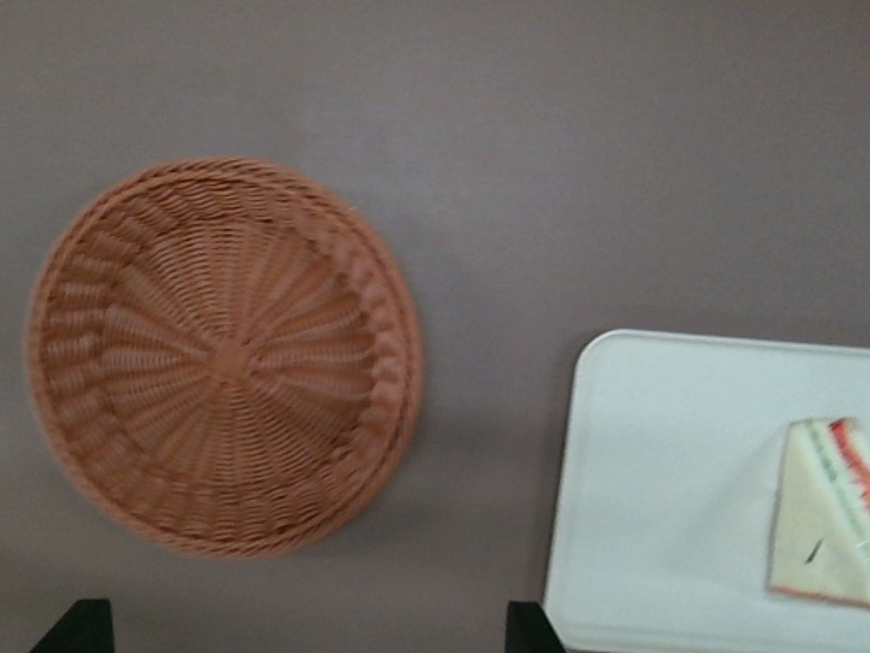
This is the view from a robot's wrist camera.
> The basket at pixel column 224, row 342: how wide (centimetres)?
The estimated width of the basket at pixel column 224, row 342 is 28.8 cm.
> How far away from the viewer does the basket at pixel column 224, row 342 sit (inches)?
The basket at pixel column 224, row 342 lies at roughly 20.4 in from the camera.
